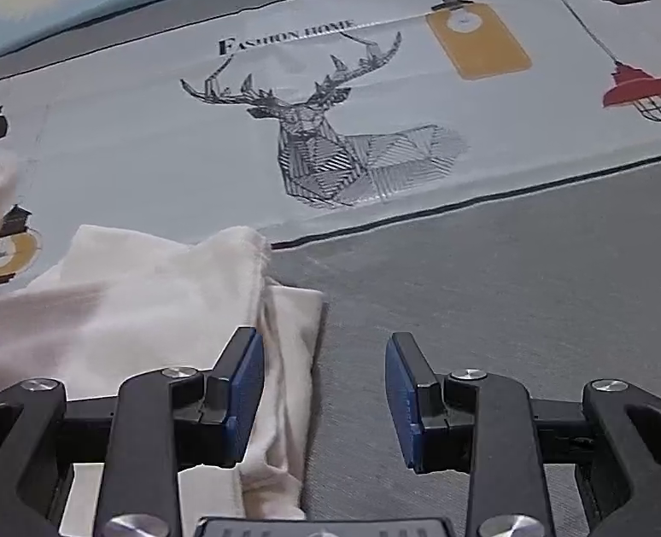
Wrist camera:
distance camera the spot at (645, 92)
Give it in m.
0.431 m from the camera.
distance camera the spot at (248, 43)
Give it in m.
0.558 m from the camera.
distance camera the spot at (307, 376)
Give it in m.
0.318 m from the camera.
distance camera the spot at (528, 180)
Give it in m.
0.391 m from the camera.
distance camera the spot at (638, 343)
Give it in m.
0.300 m from the camera.
